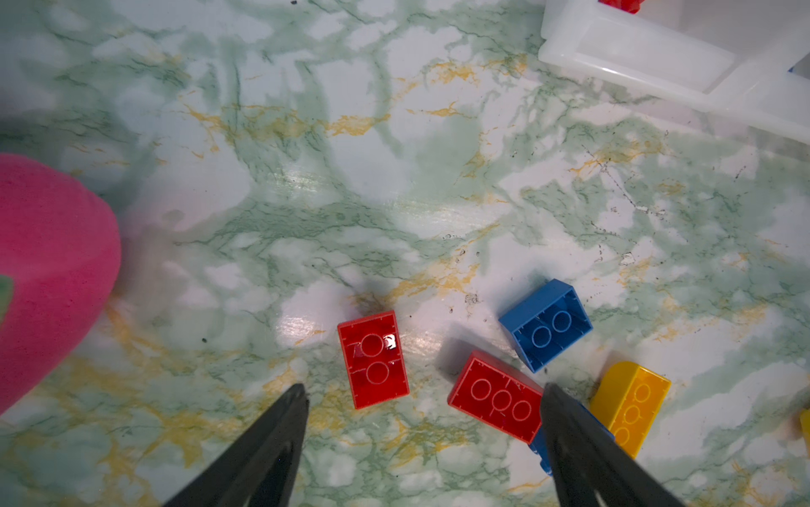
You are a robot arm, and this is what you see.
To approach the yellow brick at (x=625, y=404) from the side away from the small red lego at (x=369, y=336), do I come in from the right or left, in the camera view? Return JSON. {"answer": "right"}
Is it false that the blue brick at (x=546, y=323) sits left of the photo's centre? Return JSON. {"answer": "yes"}
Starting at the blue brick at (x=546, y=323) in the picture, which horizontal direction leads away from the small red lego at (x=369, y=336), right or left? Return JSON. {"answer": "right"}
